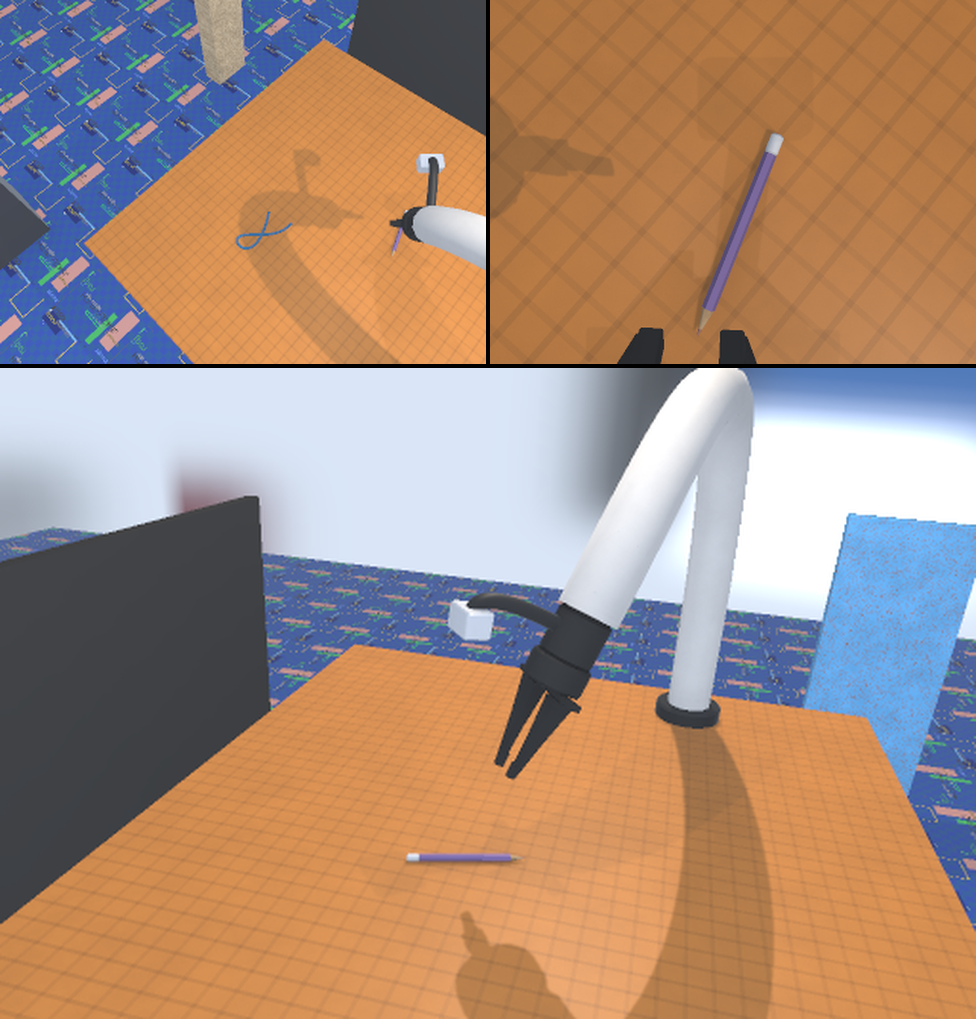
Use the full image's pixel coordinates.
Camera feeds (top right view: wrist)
[request] how far away is the pencil at (740,229) from the camera in this shot
A rough figure will do. Write numbers in words.
[reply] nine inches
[request] Give the depth of the surface at (685,236) relative to the camera. A rough figure will do. Write numbers in words.
[reply] nine inches
[request] How far does the surface at (769,109) lie from the point of view of this shot? A rough figure will do. Write numbers in words.
[reply] nine inches
